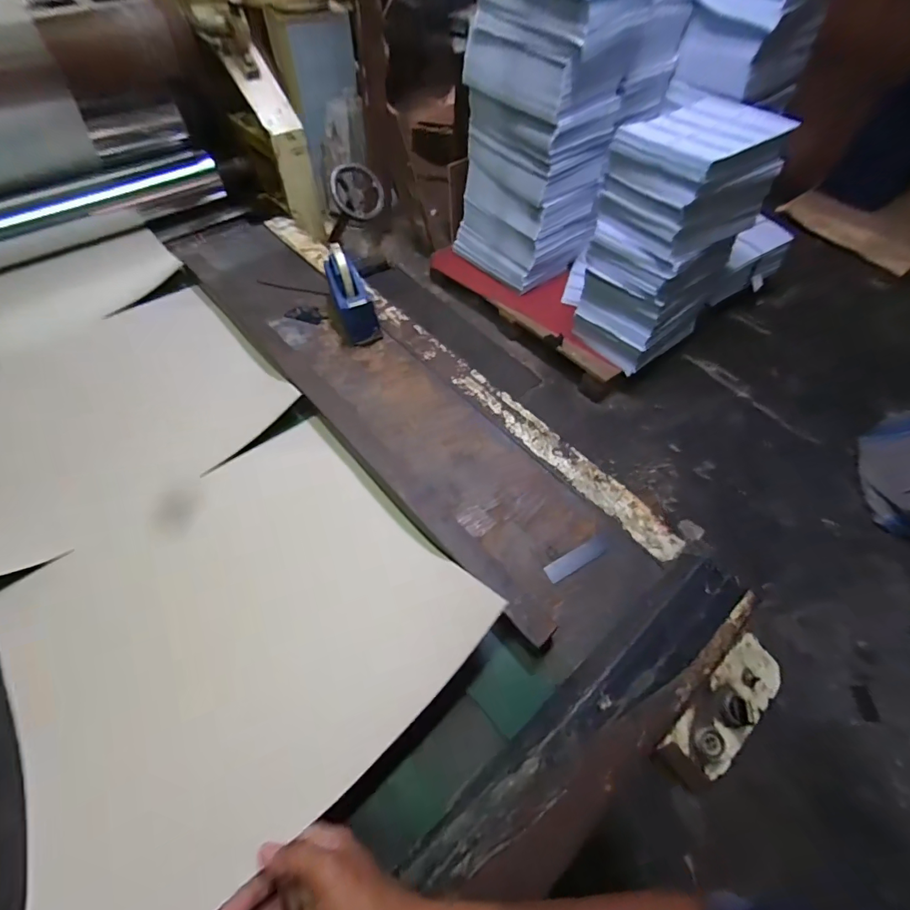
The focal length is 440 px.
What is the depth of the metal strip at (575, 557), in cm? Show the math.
Opposite edges: (547, 577), (606, 541)
Actual size ≈ 8.9 cm
Size in pixels = √((606 - 547)² + (577 - 541)²) = 69 px
Distance = focal length · actual size / size in pixels = 440 · 8.9 / 69 = 56.8 cm
